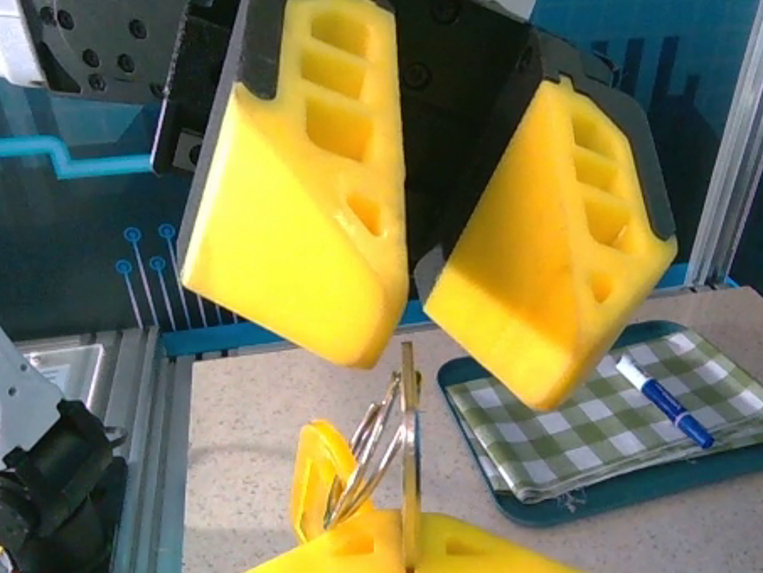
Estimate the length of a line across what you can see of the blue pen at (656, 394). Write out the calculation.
Physical span ~ 12.9 cm
Edges: (619, 359), (710, 446)
Apparent span = sqrt((710 - 619)**2 + (446 - 359)**2) = 126 px
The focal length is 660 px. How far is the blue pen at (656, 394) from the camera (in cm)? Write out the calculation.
Depth = focal length * physical span / apparent span = 660 * 12.9 / 126 = 67.6 cm
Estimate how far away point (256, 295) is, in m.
0.10
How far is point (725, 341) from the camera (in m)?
0.76
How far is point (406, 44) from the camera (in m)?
0.14
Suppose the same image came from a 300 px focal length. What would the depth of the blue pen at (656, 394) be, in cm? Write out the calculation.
Depth = focal length * physical span / apparent span = 300 * 12.9 / 126 = 30.7 cm
